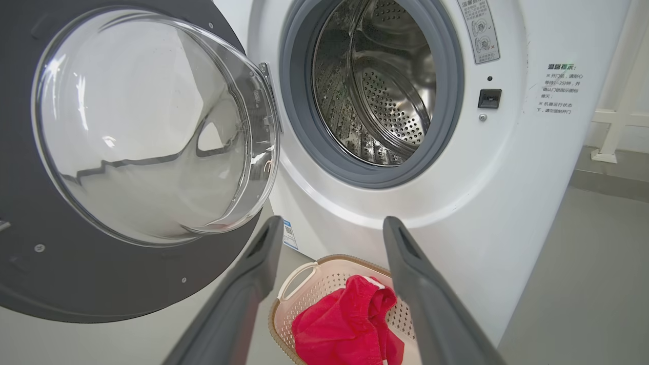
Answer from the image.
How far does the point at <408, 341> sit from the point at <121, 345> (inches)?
Estimated: 28.4 inches.
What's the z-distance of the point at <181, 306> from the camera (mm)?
The depth is 697 millimetres.
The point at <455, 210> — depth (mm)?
Roughly 379 millimetres from the viewpoint.
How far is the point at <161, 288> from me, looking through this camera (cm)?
32.2 centimetres.
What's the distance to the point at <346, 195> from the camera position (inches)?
Maybe 21.7 inches.
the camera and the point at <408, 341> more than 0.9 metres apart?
No.
